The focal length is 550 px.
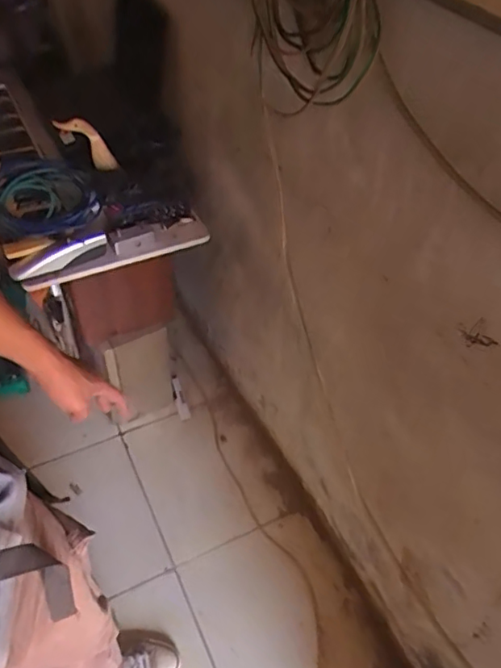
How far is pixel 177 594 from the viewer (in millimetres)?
1257

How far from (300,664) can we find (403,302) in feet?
2.84

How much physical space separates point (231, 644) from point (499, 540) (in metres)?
0.70

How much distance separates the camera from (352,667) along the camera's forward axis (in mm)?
1211

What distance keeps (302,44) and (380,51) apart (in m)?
0.14

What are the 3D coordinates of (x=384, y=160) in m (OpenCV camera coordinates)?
(0.171, -0.221, 0.712)

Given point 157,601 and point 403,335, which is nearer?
point 403,335

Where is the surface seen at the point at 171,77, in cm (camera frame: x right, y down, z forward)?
(-17.8, -57.6, 124.3)

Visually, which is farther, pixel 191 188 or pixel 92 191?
pixel 191 188

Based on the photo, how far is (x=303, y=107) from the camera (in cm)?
76.4

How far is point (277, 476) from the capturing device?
4.790ft

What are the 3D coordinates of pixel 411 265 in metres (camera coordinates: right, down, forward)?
(0.217, -0.093, 0.750)

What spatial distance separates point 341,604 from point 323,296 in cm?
75.6

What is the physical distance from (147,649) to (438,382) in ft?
2.78

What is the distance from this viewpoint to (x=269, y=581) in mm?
1303

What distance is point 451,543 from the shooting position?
2.894ft

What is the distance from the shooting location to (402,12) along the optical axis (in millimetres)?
591

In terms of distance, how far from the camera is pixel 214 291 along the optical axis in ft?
4.94

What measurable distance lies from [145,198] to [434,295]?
0.65 metres

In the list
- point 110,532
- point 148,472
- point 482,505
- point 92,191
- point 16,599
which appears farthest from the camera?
point 148,472

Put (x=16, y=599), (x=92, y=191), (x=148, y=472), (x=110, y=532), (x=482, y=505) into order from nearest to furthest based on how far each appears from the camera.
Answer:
(x=16, y=599) → (x=482, y=505) → (x=92, y=191) → (x=110, y=532) → (x=148, y=472)

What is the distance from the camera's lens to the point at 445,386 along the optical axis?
0.78 meters
